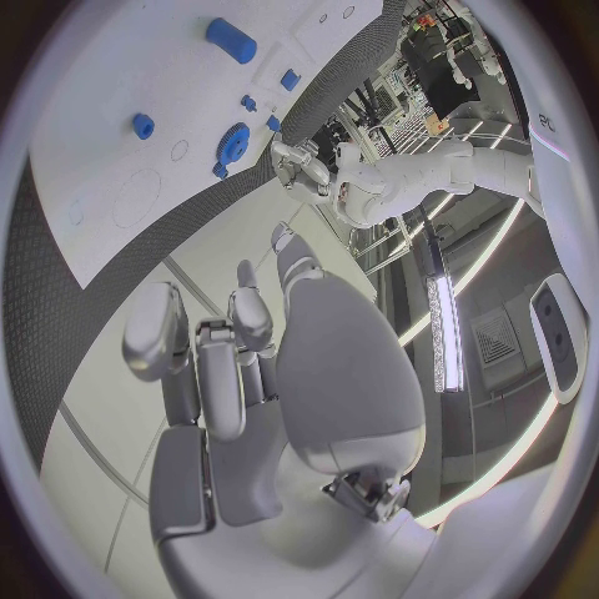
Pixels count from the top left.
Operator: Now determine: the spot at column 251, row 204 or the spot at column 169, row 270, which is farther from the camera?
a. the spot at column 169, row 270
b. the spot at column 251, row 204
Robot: b
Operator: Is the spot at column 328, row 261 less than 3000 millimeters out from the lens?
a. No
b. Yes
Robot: b
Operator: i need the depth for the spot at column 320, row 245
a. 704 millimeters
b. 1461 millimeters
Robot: b
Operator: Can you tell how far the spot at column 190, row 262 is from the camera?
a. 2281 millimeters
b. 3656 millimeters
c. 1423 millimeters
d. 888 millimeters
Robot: d
